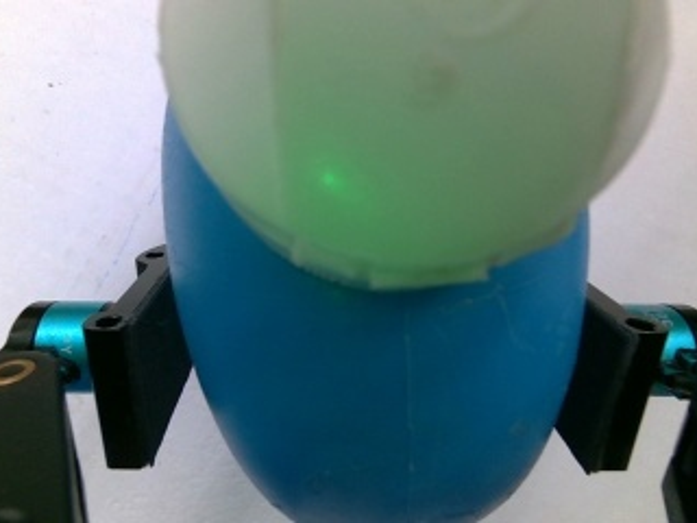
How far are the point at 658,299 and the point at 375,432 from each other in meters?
0.201

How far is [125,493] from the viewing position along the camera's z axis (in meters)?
0.197

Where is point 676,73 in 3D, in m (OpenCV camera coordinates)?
(0.158, -0.091, 0.242)

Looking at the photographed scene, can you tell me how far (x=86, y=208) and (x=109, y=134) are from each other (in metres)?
0.039

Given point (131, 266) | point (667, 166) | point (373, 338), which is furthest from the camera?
point (667, 166)

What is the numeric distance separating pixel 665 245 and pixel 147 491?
0.842 feet

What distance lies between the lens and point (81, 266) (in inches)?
8.34

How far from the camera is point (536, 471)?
20.9 cm

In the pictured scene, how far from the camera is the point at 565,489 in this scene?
20.8 cm

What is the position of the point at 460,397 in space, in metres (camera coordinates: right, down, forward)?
(0.017, 0.021, 0.075)

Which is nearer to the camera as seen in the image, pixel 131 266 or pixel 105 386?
pixel 105 386

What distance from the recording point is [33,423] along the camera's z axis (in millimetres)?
57

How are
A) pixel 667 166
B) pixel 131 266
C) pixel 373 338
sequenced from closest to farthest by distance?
pixel 373 338
pixel 131 266
pixel 667 166

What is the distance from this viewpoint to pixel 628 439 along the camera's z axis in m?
0.090

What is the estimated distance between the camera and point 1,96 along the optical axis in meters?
0.223

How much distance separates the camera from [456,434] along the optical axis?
0.077 m

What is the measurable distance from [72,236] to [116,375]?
6.54 inches

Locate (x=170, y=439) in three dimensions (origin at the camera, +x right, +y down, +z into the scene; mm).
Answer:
(-78, 78, 201)

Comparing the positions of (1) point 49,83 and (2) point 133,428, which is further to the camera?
(1) point 49,83

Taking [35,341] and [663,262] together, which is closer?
[35,341]

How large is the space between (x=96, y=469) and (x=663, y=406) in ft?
0.815

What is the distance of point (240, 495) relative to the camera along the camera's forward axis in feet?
0.654

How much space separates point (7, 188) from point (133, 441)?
0.197 m
